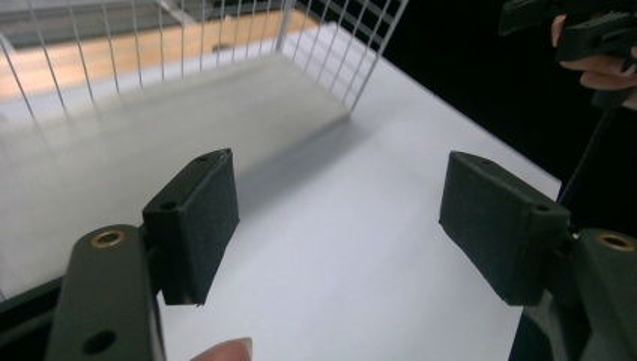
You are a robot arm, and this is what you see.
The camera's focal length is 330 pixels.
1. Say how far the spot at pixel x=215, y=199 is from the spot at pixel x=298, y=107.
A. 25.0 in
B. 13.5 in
B.
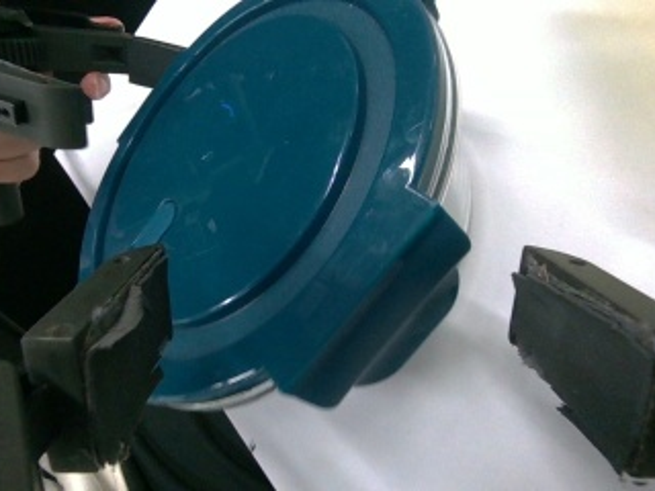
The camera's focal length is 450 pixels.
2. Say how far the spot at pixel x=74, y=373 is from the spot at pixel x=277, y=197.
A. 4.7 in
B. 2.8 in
B.
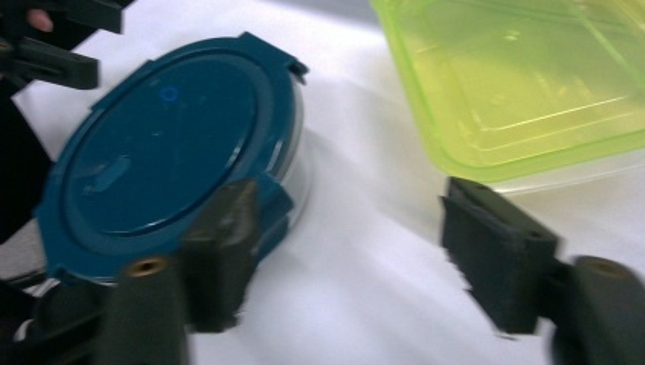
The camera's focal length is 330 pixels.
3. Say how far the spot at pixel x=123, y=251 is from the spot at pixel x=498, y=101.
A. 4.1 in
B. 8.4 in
B.
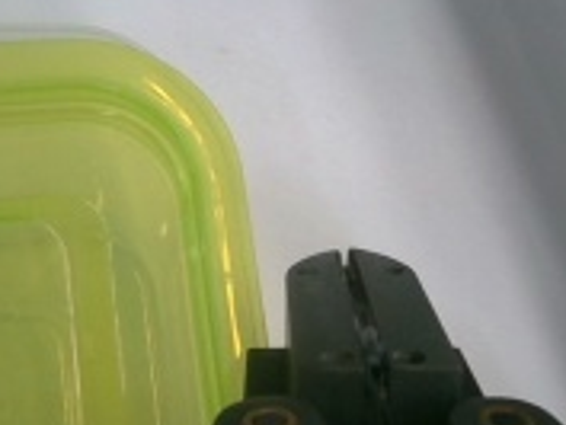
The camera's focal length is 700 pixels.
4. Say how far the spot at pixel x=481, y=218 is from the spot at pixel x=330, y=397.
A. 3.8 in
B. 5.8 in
A.
